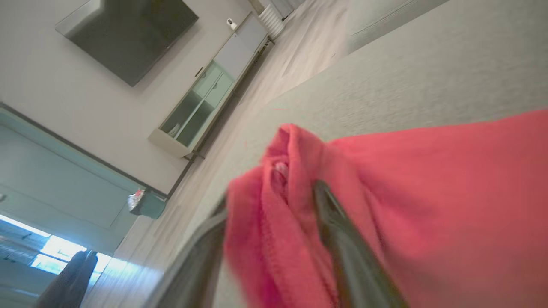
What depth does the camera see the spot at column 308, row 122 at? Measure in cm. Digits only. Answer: 28.0
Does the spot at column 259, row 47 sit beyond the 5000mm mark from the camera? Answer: No
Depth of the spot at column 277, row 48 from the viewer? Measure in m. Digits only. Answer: 2.634
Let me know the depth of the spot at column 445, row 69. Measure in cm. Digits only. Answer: 16.5
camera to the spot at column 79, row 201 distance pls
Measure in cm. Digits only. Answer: 212.4
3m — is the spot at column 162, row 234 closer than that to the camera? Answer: Yes
